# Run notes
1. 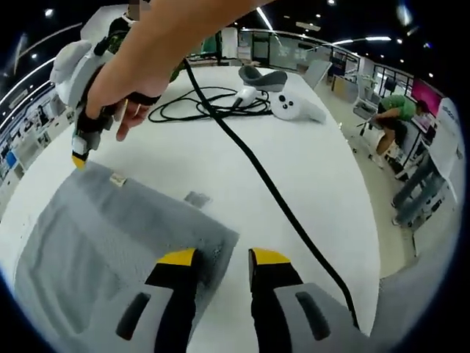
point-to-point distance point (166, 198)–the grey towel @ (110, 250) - 91 millimeters.
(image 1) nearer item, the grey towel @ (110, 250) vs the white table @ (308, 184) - The grey towel.
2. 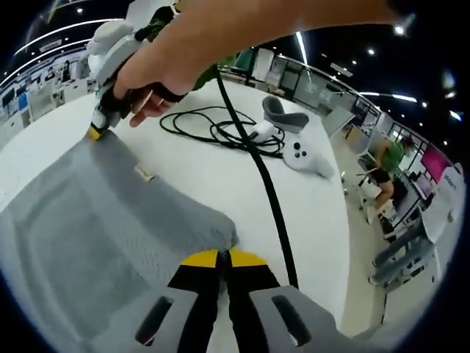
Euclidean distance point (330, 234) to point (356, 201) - 2443 millimeters.
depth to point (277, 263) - 153 millimeters.
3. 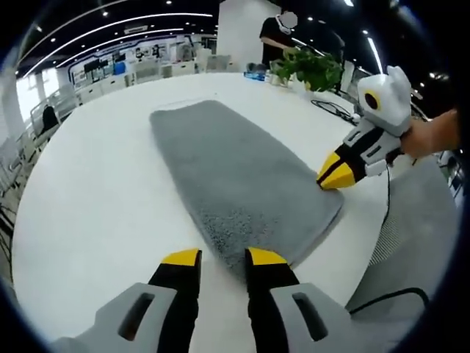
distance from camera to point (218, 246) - 133 millimeters.
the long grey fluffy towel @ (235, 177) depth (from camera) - 193 millimeters.
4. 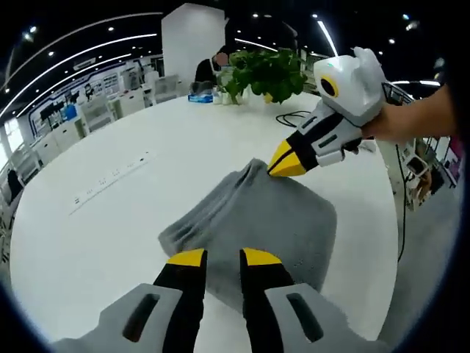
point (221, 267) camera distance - 139 millimeters.
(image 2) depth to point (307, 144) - 296 millimeters.
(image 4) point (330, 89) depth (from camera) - 125 millimeters.
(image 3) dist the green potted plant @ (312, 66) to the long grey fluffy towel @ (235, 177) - 763 millimeters.
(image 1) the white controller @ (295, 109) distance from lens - 284 millimeters.
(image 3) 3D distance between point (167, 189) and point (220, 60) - 2815 millimeters.
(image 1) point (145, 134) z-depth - 273 millimeters.
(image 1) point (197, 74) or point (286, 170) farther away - Point (197, 74).
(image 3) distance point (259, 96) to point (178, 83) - 419 millimeters.
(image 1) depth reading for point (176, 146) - 238 millimeters.
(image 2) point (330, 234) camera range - 201 millimeters.
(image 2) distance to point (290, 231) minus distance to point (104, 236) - 78 millimeters.
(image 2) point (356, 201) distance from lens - 1845 millimeters.
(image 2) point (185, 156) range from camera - 256 millimeters.
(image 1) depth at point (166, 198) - 165 millimeters.
